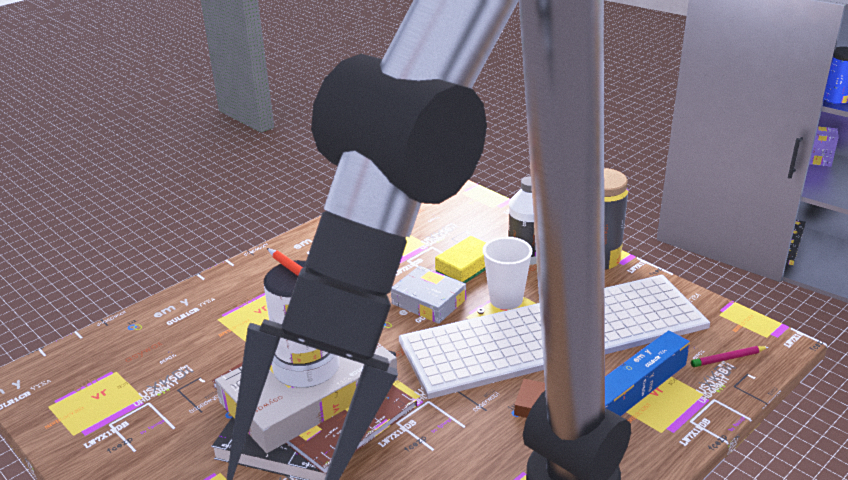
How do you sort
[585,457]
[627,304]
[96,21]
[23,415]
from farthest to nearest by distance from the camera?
[96,21]
[627,304]
[23,415]
[585,457]

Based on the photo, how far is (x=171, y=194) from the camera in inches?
119.43

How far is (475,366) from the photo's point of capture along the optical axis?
121.2 cm

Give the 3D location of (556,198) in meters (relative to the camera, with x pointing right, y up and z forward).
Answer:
(0.113, 0.035, 0.756)

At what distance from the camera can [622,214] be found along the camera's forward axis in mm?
1376

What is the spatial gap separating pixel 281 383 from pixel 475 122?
0.609 metres

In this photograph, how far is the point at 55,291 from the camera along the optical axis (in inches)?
101.01

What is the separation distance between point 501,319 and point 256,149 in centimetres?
218.8

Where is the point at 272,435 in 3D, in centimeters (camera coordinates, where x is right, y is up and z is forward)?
(-18.1, -23.4, 105.7)

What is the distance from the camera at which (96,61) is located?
4.128 meters

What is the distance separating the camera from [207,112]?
3.603 meters

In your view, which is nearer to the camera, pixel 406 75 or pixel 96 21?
pixel 406 75

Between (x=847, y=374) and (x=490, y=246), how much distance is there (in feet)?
4.251

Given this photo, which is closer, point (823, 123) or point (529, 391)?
point (529, 391)

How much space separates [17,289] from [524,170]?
1673 millimetres

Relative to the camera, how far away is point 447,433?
1.130 metres

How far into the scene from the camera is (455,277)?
1.400 meters
